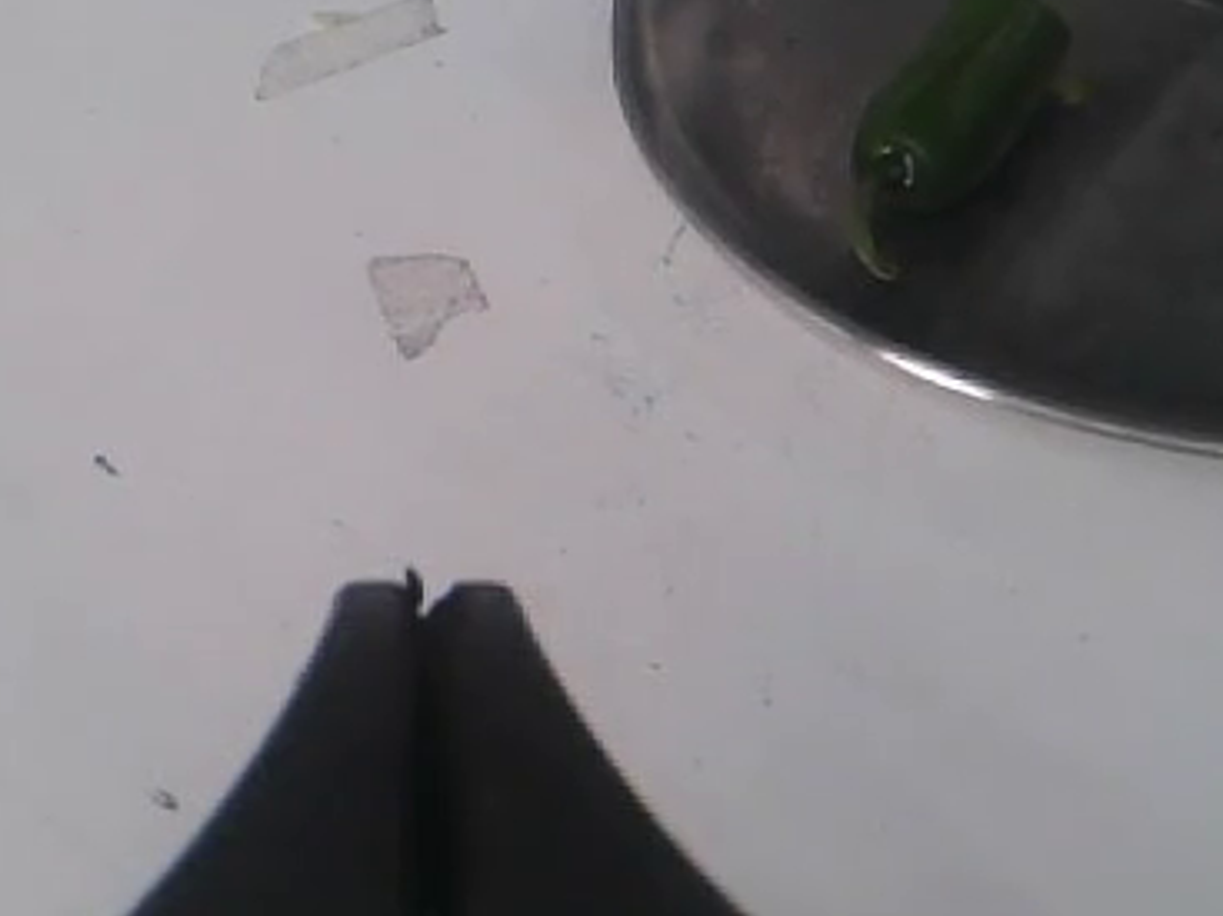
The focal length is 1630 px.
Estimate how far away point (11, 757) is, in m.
0.267
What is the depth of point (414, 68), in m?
0.391
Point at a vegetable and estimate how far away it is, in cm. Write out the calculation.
Pixel: (958, 101)
Edge pixels: (856, 227), (1041, 4)
Apparent size = sqrt((1041 - 856)**2 + (227 - 4)**2) = 290 px
Real size ~ 5.9 cm
Depth = focal length * real size / apparent size = 1630 * 5.9 / 290 = 33.2 cm
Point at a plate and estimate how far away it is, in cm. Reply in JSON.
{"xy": [674, 178], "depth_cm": 32.8}
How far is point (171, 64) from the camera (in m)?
0.415
